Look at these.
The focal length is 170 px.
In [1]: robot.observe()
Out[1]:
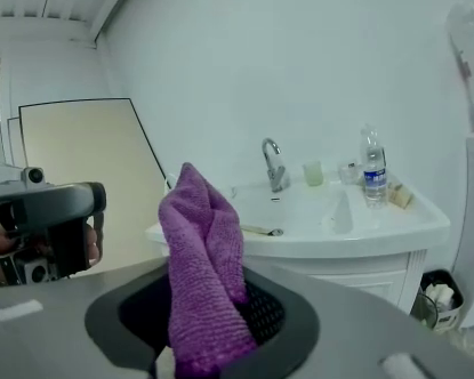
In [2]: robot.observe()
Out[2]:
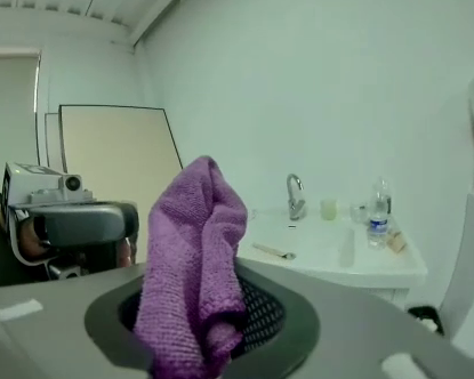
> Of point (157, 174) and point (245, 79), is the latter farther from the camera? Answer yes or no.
no
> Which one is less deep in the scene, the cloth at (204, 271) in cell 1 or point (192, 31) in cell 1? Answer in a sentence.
The cloth at (204, 271) in cell 1 and point (192, 31) in cell 1 differ in depth, and the closer of them is the cloth at (204, 271) in cell 1.
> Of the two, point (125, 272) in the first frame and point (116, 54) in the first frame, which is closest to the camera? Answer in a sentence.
For point (125, 272) in the first frame versus point (116, 54) in the first frame, closer to the camera is point (125, 272) in the first frame.
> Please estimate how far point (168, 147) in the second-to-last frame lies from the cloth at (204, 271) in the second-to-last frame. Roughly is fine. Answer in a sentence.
The distance separating point (168, 147) in the second-to-last frame and the cloth at (204, 271) in the second-to-last frame is roughly 1.25 m.
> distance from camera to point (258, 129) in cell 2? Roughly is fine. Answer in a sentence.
The z-distance from the camera to point (258, 129) in cell 2 is 1.01 m.
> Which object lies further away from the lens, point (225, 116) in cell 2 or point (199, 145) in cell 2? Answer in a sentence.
When point (225, 116) in cell 2 and point (199, 145) in cell 2 are compared by camera distance, the farther is point (199, 145) in cell 2.
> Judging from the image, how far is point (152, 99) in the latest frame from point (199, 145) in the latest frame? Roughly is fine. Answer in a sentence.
A straight line from point (152, 99) in the latest frame to point (199, 145) in the latest frame would be 0.79 m long.
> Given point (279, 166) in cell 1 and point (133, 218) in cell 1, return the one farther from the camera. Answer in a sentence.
Looking at point (279, 166) in cell 1 and point (133, 218) in cell 1, the one further back is point (133, 218) in cell 1.
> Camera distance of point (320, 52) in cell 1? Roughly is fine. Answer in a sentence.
Measured from the camera, point (320, 52) in cell 1 is 0.59 m away.
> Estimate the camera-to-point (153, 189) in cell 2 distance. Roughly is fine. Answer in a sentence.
In camera coordinates, point (153, 189) in cell 2 has a depth of 1.22 m.
